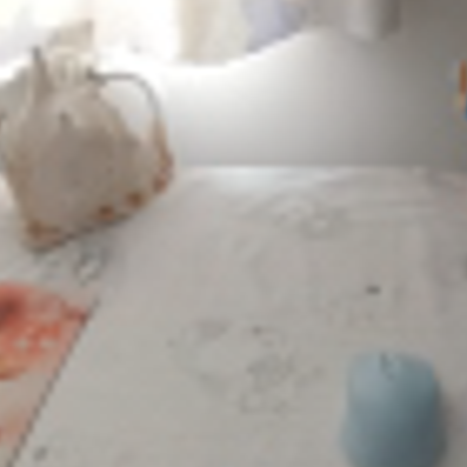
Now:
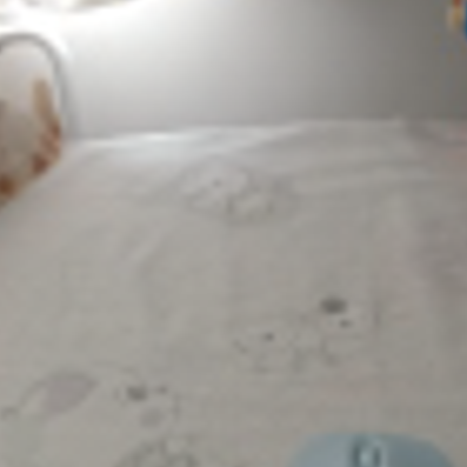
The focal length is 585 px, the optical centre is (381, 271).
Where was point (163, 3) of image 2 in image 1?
[247, 66]
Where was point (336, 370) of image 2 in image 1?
[373, 324]
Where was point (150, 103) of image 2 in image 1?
[225, 136]
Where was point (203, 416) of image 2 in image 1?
[298, 344]
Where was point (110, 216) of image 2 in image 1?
[223, 227]
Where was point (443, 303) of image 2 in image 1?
[438, 292]
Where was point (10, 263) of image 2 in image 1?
[154, 253]
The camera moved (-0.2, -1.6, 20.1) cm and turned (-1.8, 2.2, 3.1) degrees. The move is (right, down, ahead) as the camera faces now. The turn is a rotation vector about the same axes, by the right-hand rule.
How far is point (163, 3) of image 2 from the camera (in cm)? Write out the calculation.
Same point in image 1: (247, 66)
Lens distortion: too large to triangulate
Depth: about 61.8 cm
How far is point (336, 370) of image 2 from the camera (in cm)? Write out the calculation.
Same point in image 1: (373, 324)
Lens distortion: small
With the camera's turn undone = (373, 324) rotated by (1.8, -2.2, -3.1) degrees = (353, 307)
Shift in y = 307 - 370 = -63 px
Pixels from centre = 307 - 271 = 36 px
Depth = (focal length * move down - pixels from centre * move ahead) / shift = (585 * (-1.6) - 36 * 20.1) / (-63) = (-936 - 723.6) / (-63) = -1659.6 / (-63) = 26.3 cm
